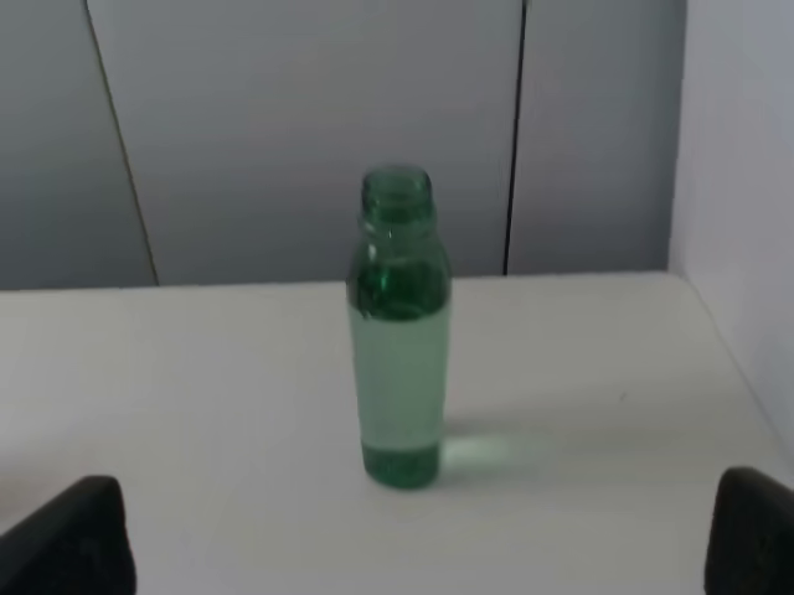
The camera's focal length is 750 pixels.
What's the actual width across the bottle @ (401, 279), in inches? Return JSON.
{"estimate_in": 2.4}
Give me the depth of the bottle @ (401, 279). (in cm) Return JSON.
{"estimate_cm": 44.0}
